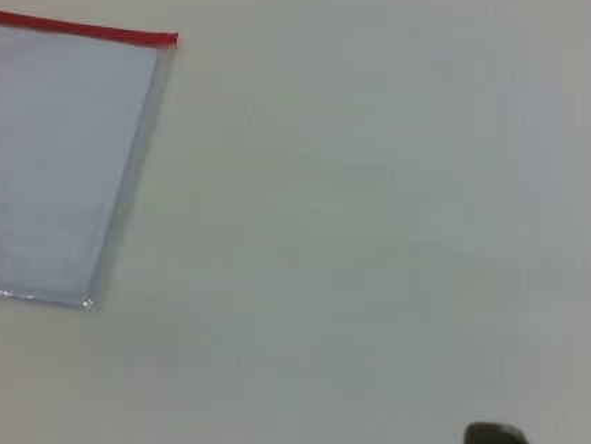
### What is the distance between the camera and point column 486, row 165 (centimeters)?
about 59.0 cm

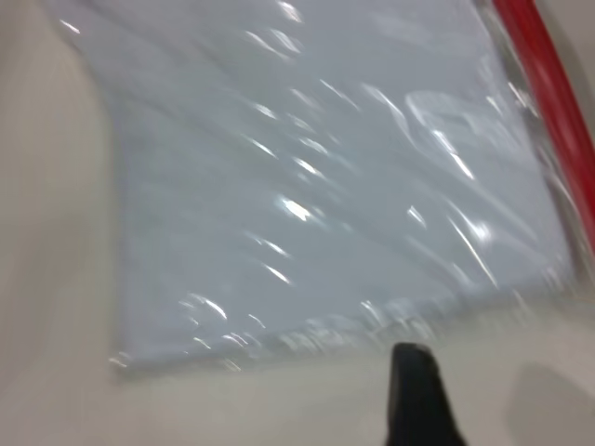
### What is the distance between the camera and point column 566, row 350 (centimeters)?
about 15.7 cm

